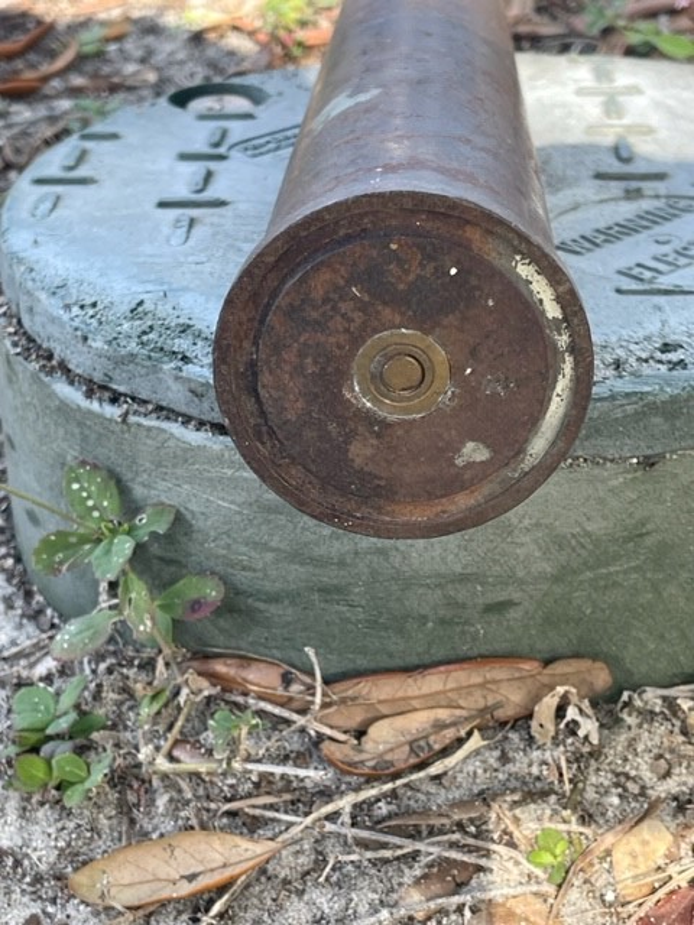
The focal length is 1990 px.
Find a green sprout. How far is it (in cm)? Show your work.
Pixel: (554, 853)
Edge pixels: (551, 828), (557, 885)
Apparent size = √((557 - 551)² + (885 - 828)²) = 57 px
True size ≈ 1.5 cm
Distance from the camera = focal length · true size / apparent size = 1990 · 1.5 / 57 = 52.4 cm
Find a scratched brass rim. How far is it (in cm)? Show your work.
Pixel: (402, 373)
Edge pixels: (354, 373), (450, 375)
Apparent size = √((450 - 354)² + (375 - 373)²) = 96 px
True size ≈ 2.0 cm
Distance from the camera = focal length · true size / apparent size = 1990 · 2.0 / 96 = 41.5 cm
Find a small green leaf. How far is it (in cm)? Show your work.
Pixel: (136, 604)
Edge pixels: (127, 571), (145, 639)
Apparent size = √((145 - 127)² + (639 - 571)²) = 70 px
True size ≈ 1.8 cm
Distance from the camera = focal length · true size / apparent size = 1990 · 1.8 / 70 = 51.2 cm
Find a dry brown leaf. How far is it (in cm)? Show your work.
Pixel: (460, 690)
Edge pixels: (321, 710), (607, 672)
Apparent size = √((607 - 321)² + (710 - 672)²) = 289 px
True size ≈ 7.8 cm
Distance from the camera = focal length · true size / apparent size = 1990 · 7.8 / 289 = 53.7 cm
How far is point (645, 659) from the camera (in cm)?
54.0
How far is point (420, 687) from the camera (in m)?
0.540
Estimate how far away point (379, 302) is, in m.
0.414
